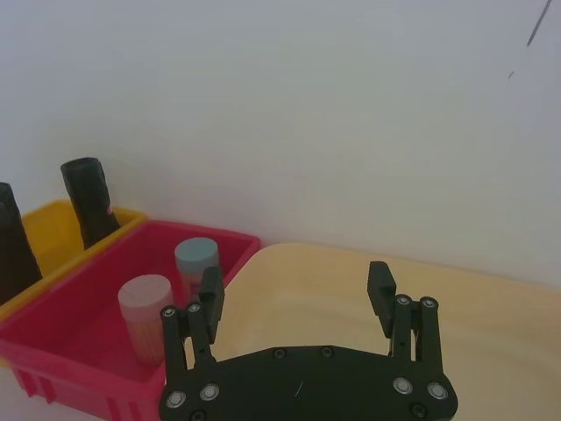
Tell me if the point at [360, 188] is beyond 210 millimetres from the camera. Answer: Yes.
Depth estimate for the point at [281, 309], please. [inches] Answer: 16.5 inches.
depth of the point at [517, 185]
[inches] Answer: 12.8 inches.
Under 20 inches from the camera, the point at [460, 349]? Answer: Yes.
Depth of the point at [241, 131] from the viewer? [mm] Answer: 411 millimetres.
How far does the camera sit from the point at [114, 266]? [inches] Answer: 16.9 inches.
